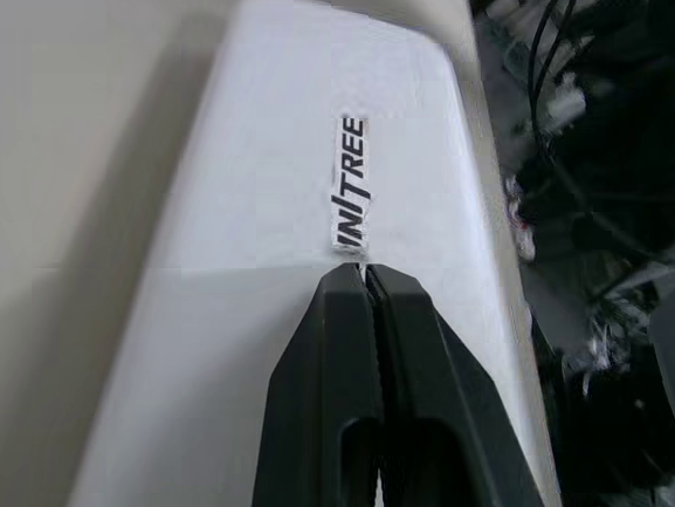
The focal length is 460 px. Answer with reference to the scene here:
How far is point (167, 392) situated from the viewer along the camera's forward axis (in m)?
0.083

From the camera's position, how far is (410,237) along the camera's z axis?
0.377 ft

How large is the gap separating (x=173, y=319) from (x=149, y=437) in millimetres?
22

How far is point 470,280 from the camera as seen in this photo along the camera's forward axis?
4.51 inches

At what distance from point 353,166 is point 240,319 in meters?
0.051

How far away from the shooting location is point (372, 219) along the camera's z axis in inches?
4.47

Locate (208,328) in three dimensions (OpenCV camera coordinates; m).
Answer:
(-0.025, 0.015, 0.090)

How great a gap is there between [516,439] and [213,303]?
0.060 metres

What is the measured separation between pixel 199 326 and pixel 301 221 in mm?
33

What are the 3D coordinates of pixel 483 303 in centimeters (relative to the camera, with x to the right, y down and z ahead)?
(3.5, 1.2, 11.3)

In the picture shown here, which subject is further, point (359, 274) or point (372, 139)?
point (372, 139)

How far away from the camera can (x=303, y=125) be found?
123 millimetres

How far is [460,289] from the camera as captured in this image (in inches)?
4.42

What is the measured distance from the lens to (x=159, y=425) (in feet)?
0.264

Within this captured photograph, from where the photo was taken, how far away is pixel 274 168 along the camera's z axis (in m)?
0.113

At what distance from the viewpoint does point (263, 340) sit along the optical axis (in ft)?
0.304

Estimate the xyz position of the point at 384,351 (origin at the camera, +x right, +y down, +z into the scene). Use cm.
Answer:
(0.7, 1.5, 6.9)

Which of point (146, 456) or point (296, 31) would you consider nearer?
point (146, 456)

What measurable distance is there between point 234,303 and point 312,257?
0.021 metres

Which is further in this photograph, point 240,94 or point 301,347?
point 240,94

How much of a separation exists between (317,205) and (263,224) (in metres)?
0.014
